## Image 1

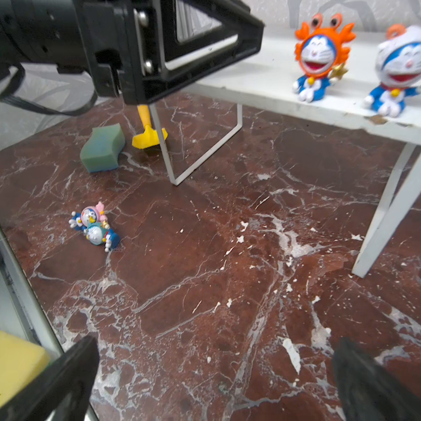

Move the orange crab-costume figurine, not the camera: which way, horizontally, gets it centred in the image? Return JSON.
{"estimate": "left"}
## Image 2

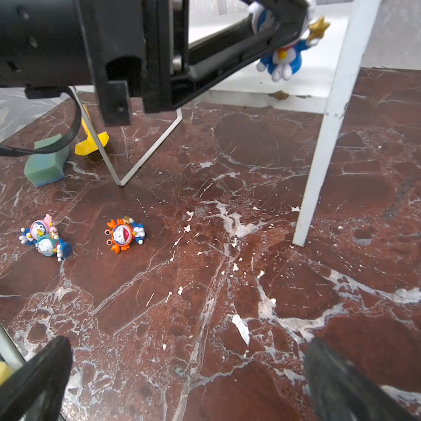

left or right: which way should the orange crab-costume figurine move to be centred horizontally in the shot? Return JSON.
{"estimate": "right"}
